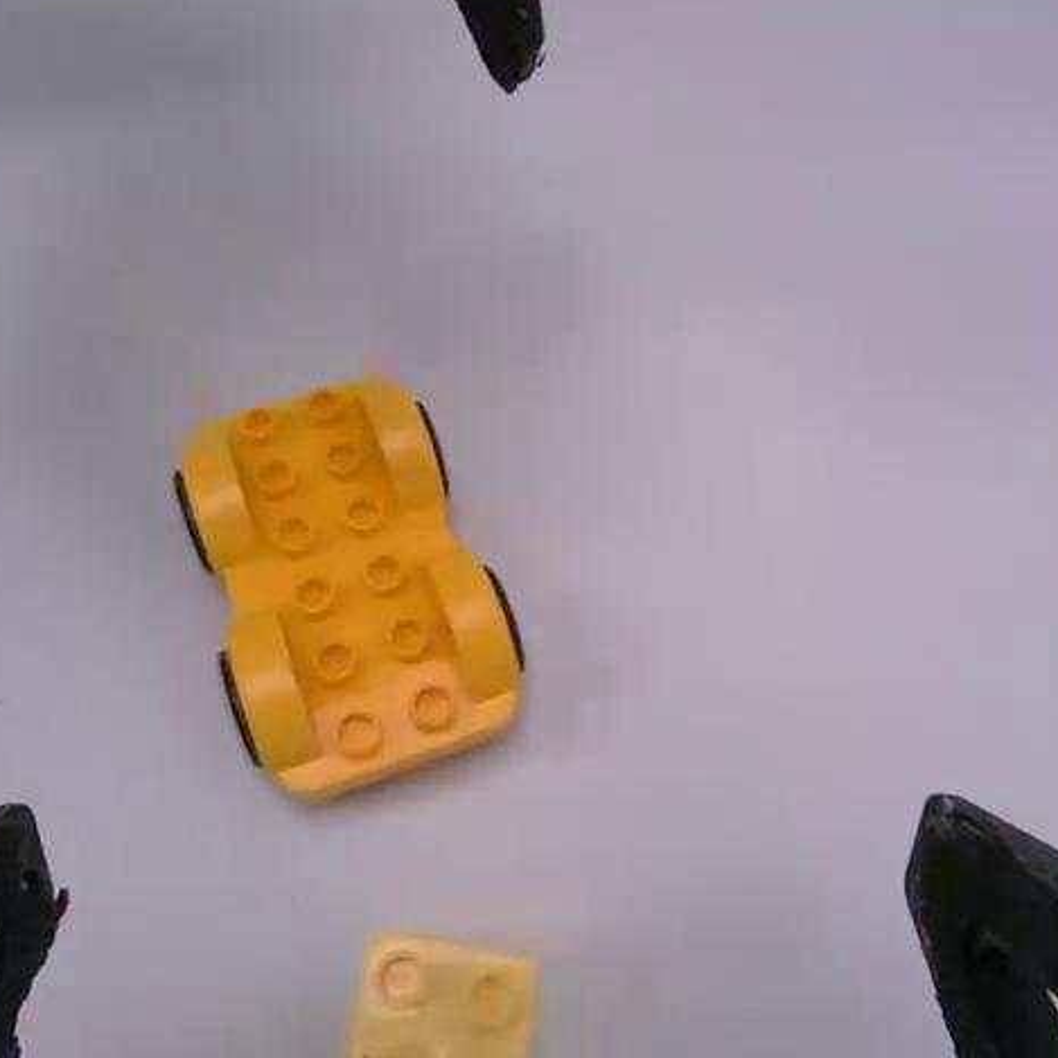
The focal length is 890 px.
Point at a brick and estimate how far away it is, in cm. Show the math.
Pixel: (445, 1002)
Opposite edges: (357, 995), (540, 995)
Apparent size = 540 − 357 = 183 px
Real size ≈ 3.2 cm
Depth = focal length × real size ÷ apparent size = 890 × 3.2 ÷ 183 = 15.6 cm
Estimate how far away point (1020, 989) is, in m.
0.081
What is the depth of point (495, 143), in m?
0.296
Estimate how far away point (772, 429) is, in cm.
24.1
